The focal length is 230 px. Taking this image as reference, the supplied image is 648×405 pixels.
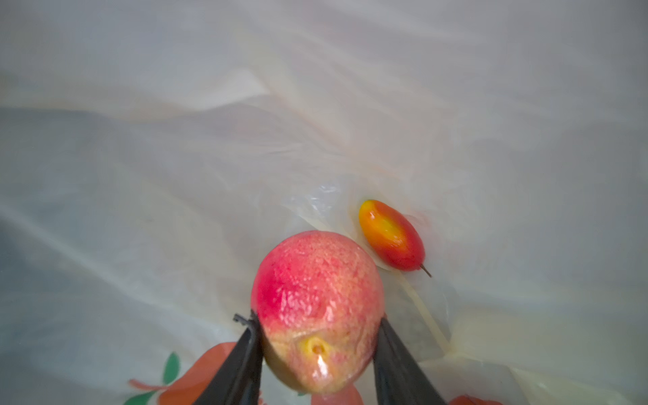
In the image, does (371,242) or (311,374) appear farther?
(371,242)

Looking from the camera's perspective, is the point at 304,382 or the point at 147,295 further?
the point at 147,295

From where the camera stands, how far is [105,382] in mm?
189

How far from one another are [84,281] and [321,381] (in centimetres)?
29.2

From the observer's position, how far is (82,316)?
0.22 metres

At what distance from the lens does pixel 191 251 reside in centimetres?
25.6

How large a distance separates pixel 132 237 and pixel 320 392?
0.29 meters

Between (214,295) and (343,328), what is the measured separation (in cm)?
19.8

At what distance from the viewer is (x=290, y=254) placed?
0.09m

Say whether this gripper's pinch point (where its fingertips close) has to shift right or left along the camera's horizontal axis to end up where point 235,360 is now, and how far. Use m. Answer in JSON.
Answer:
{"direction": "left", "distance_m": 0.025}

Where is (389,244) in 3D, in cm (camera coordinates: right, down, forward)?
(7.2, 4.1, 23.2)

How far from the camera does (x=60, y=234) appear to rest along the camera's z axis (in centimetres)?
26.0

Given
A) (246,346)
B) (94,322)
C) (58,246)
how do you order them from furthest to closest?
(58,246) → (94,322) → (246,346)

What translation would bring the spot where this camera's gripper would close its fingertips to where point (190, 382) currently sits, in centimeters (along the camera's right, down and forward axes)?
(-10.8, 9.0, 9.4)

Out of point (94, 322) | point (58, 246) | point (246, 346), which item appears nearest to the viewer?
point (246, 346)

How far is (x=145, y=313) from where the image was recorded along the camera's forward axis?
0.719ft

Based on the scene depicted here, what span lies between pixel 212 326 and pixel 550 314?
339mm

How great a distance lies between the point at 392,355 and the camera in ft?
0.23

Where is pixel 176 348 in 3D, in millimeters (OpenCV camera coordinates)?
(-129, 124, 204)

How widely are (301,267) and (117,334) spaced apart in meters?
0.24

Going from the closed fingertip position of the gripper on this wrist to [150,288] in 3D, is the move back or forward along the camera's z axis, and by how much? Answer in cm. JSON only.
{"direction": "forward", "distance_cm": 13.7}

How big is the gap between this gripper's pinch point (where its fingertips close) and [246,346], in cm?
3.4

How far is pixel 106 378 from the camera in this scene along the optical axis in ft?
0.62

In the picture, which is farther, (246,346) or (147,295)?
(147,295)

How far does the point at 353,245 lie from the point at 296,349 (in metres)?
0.04

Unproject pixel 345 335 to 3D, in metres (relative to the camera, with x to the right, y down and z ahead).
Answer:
(0.009, 0.043, 0.077)

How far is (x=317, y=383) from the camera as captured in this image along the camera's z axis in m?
0.08
